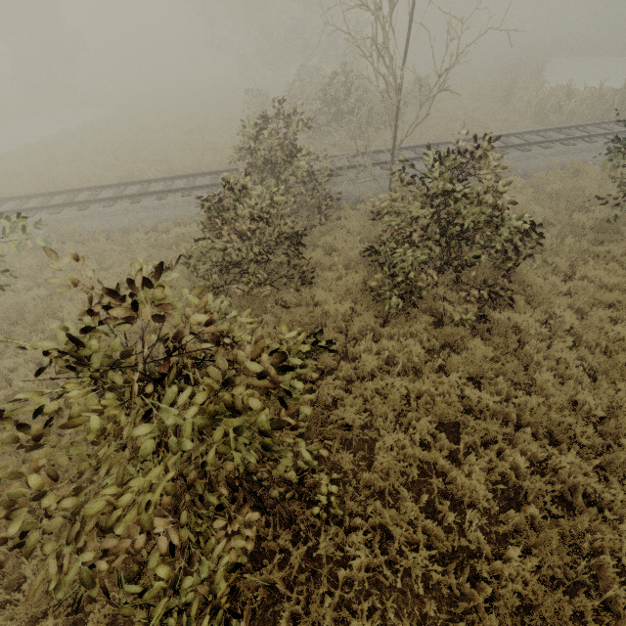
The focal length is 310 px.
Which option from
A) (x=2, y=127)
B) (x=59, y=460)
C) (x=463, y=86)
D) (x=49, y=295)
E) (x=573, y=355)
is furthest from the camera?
(x=2, y=127)

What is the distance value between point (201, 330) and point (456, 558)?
4515 millimetres

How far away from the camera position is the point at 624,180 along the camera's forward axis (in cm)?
755

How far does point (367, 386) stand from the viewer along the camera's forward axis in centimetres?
598

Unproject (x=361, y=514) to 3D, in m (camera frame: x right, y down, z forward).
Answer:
(0.72, 2.98, 4.64)

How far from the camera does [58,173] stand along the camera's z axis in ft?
52.0

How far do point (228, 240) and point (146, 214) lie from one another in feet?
23.4

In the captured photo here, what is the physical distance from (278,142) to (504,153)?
1053 cm

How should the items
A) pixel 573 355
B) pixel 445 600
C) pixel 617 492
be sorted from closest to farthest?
pixel 445 600, pixel 617 492, pixel 573 355

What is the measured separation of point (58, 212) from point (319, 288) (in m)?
11.1

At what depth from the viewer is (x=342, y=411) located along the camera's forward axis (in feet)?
17.8

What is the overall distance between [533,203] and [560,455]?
349 inches

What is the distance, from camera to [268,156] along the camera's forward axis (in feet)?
30.8

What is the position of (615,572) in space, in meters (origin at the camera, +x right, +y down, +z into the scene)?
(3.80, 3.26, 3.93)

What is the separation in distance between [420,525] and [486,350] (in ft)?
11.9

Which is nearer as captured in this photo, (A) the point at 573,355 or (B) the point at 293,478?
(B) the point at 293,478

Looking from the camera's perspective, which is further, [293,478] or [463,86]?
[463,86]

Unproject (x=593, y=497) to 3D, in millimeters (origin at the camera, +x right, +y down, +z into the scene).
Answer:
(3973, 2614, 4438)

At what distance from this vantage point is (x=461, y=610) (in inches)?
147

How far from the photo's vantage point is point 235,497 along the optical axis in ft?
11.8

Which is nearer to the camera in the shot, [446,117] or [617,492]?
[617,492]

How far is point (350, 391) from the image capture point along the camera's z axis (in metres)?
6.18

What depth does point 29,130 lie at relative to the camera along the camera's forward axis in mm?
28875
